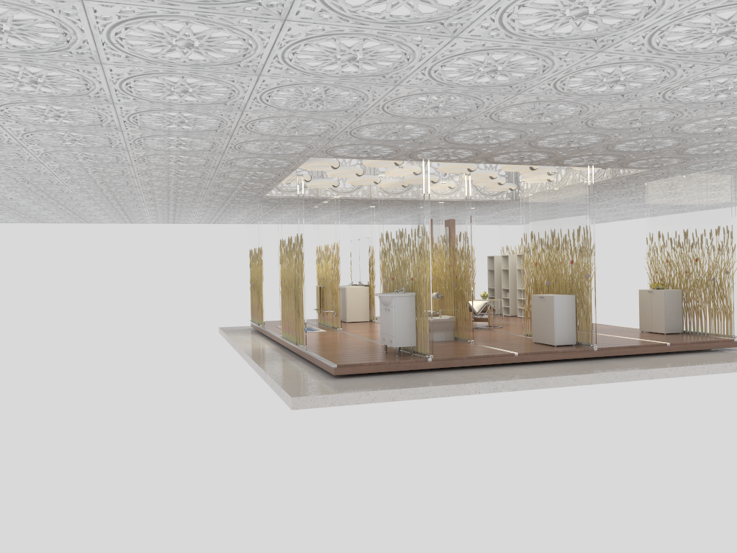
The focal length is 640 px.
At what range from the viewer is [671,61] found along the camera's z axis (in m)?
5.25

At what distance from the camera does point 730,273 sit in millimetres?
9654

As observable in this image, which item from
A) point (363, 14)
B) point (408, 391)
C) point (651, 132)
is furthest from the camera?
point (651, 132)

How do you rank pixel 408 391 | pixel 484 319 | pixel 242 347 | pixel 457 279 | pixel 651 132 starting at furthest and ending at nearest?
pixel 484 319 > pixel 242 347 > pixel 457 279 > pixel 651 132 > pixel 408 391

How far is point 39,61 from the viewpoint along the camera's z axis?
4928mm

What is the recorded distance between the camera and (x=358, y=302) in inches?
567

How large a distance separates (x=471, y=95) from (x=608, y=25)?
5.90 feet

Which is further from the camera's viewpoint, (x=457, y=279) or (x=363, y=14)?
(x=457, y=279)

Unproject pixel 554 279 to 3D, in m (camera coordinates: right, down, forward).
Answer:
(2.84, 0.05, 9.73)

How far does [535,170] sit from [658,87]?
6386mm

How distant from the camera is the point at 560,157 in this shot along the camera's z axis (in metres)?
9.62

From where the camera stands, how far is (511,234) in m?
15.8

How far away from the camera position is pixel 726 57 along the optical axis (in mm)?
5177

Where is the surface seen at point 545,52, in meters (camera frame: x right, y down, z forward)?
(1.37, -1.74, 4.95)

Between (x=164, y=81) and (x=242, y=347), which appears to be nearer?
(x=164, y=81)

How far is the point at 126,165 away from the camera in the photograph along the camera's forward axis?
954 cm

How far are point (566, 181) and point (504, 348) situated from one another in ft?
8.60

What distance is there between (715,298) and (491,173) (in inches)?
186

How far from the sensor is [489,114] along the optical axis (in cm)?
691

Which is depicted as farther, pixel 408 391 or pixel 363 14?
pixel 408 391

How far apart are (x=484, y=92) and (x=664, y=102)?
2.00 metres

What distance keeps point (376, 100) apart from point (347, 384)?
3.18m

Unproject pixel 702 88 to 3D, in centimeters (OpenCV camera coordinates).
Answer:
(318, -178, 607)
